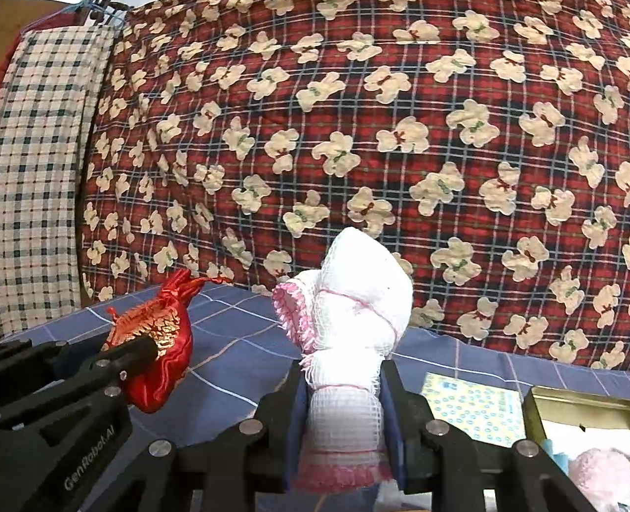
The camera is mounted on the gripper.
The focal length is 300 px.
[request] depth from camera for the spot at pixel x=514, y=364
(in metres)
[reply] 0.353 metres
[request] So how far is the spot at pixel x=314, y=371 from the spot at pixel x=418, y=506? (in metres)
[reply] 0.120 metres
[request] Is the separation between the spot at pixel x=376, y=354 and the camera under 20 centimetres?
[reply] yes
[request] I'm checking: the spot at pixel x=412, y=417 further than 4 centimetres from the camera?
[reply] yes
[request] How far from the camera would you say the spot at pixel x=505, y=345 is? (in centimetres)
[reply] 40.5 centimetres
